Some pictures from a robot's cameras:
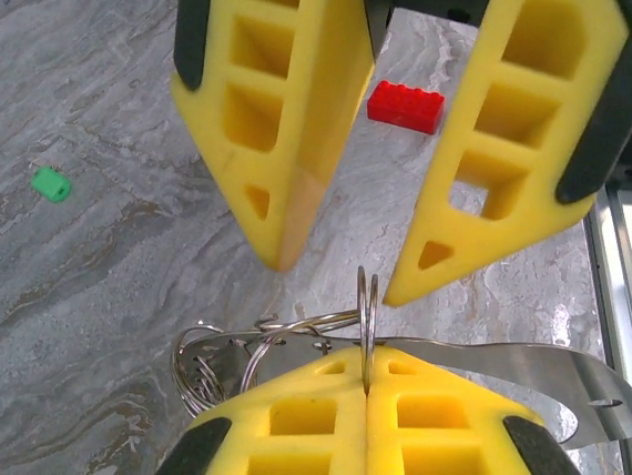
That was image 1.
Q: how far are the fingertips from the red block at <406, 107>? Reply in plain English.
The red block at <406, 107> lies roughly 31.9 cm from the fingertips.

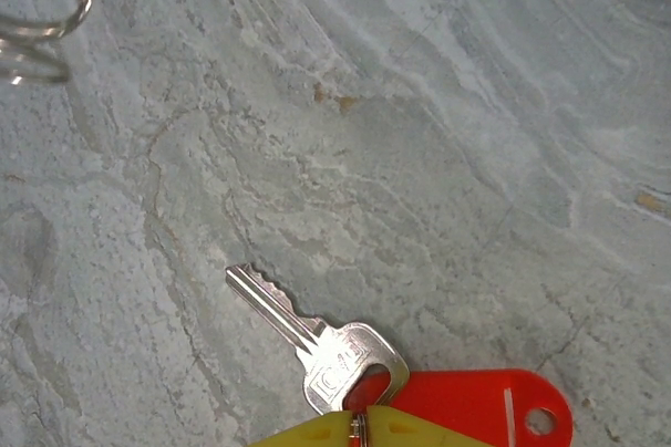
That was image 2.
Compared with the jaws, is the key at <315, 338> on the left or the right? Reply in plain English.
Relative to the end effector, the key at <315, 338> falls on the left.

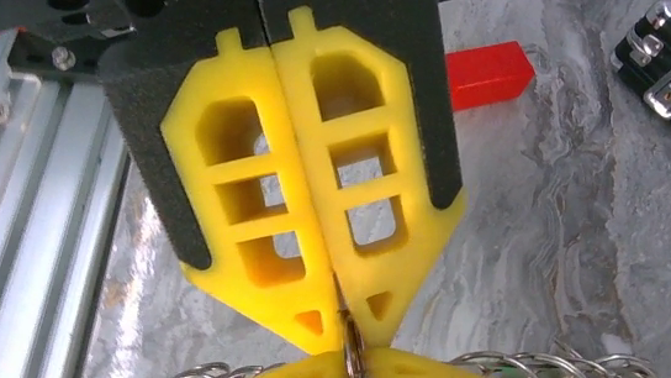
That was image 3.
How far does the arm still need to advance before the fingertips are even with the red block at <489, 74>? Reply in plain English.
The forward offset of the red block at <489, 74> from the gripper's fingertips along the approach axis is 24.6 cm.

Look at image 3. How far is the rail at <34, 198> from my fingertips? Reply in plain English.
Distance from the fingertips to the rail at <34, 198>: 26.4 cm.

